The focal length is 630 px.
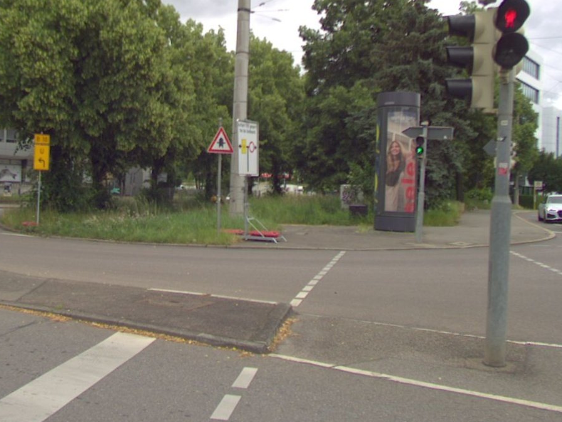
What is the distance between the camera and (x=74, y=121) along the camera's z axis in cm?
2306

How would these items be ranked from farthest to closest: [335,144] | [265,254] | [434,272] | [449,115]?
1. [335,144]
2. [449,115]
3. [265,254]
4. [434,272]

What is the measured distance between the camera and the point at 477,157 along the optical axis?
42.0 metres

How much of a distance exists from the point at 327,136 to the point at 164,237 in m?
22.2

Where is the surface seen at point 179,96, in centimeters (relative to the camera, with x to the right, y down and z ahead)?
(-445, -487, 2697)

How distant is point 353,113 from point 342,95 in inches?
57.1

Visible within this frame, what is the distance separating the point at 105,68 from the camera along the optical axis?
23.6 metres

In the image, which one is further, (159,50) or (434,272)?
(159,50)

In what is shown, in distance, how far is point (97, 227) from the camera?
20.3 metres

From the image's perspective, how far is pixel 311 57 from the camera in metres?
41.1

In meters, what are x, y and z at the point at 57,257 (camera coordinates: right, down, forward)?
(-5.07, 1.06, 13.75)

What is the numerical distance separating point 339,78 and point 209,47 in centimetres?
887

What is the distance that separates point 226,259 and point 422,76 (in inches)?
771

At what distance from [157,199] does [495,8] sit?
38.5 m

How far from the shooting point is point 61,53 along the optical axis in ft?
72.6

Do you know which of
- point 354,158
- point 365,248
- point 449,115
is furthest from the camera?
point 354,158

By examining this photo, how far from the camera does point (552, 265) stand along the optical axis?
1428 centimetres

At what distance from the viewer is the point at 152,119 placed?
23031 mm

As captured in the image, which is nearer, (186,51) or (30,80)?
(30,80)

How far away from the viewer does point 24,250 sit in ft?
50.6

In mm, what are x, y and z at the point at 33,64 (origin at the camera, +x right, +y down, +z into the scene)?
(-8833, -5102, 21181)

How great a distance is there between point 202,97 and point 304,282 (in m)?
33.3

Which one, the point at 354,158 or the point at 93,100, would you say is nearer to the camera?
the point at 93,100
